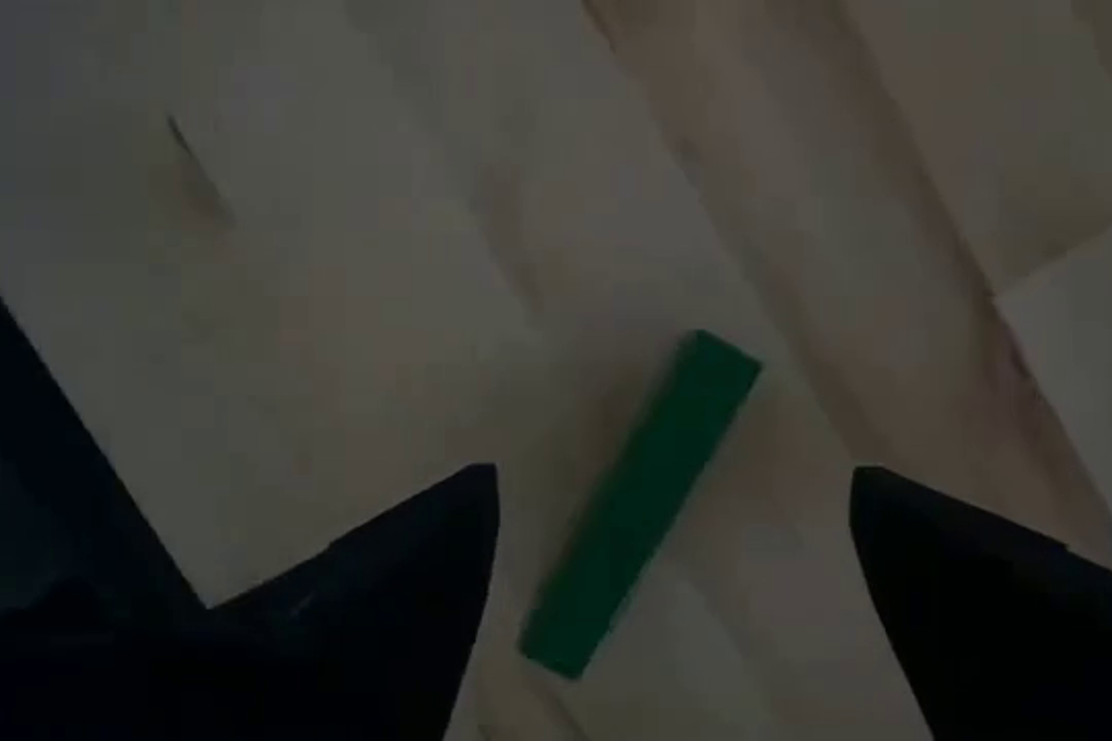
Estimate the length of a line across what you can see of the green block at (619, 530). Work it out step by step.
True span ~ 7.7 cm
Edges: (543, 663), (728, 345)
Apparent span = sqrt((728 - 543)**2 + (663 - 345)**2) = 368 px
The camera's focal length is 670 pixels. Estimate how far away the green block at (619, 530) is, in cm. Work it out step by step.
Distance from the camera = focal length * true span / apparent span = 670 * 7.7 / 368 = 14.0 cm
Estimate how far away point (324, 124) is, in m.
0.152
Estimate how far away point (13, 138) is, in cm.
15.4
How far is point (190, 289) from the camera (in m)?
0.155
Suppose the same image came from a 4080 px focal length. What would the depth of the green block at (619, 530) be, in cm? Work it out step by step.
Distance from the camera = focal length * true span / apparent span = 4080 * 7.7 / 368 = 85.4 cm
